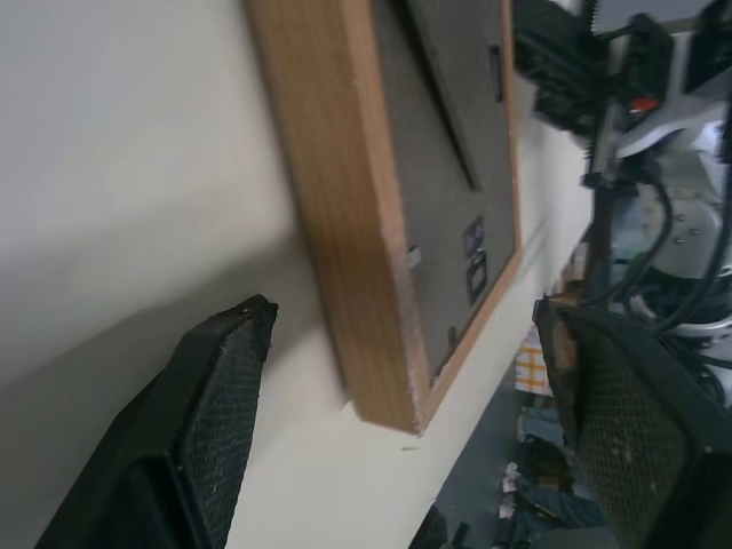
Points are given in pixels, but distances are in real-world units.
The distance separating the spot at pixel <25, 326> and the spot at pixel <243, 18> is roughly 0.071 m.
The distance from the camera to the spot at pixel <25, 326> is 0.070 m.
The camera is separated from the spot at pixel <127, 189> by 0.079 m.
The spot at pixel <511, 203> and the spot at pixel <127, 189> sit about 0.154 m from each other.
The spot at pixel <511, 203> lies at roughly 0.191 m from the camera.
